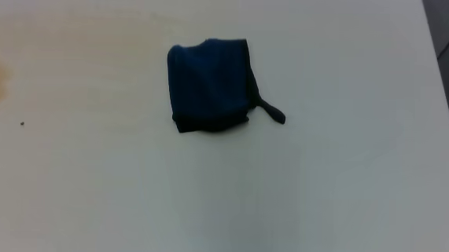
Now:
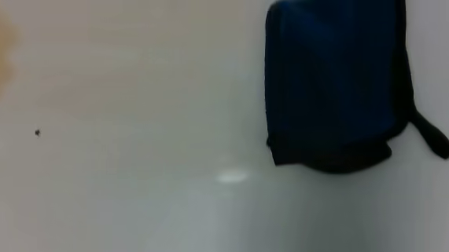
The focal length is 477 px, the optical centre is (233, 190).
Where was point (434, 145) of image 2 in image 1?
[274, 116]
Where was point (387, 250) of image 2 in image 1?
[254, 176]
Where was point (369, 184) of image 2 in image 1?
[239, 140]
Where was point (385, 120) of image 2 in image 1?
[243, 104]
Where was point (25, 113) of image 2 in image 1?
[13, 113]
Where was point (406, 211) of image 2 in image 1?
[262, 153]
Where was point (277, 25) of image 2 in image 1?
[173, 55]
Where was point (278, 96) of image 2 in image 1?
[177, 93]
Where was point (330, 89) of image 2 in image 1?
[208, 88]
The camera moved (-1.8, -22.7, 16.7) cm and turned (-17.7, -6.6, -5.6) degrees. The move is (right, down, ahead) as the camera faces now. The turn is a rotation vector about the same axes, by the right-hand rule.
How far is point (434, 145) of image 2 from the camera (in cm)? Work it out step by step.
Same point in image 1: (274, 116)
Lens distortion: small
With the camera's turn undone = (274, 116) rotated by (17.7, 6.6, 5.6) degrees = (354, -43)
Disparity in y = -43 - 145 = -188 px
Pixels from centre = -43 - 190 = -233 px
Depth = (focal length * move down - pixels from centre * move ahead) / disparity = (477 * (-22.7) - (-233) * 16.7) / (-188) = (-10827.9 - (-3891.1)) / (-188) = -6936.8 / (-188) = 36.9 cm
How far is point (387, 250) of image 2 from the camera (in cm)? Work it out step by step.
Same point in image 1: (254, 176)
Lens distortion: small
With the camera's turn undone = (254, 176) rotated by (17.7, 6.6, 5.6) degrees = (322, 26)
Disparity in y = 26 - 250 = -224 px
Pixels from centre = 26 - 190 = -164 px
Depth = (focal length * move down - pixels from centre * move ahead) / disparity = (477 * (-22.7) - (-164) * 16.7) / (-224) = (-10827.9 - (-2738.8)) / (-224) = -8089.1 / (-224) = 36.1 cm
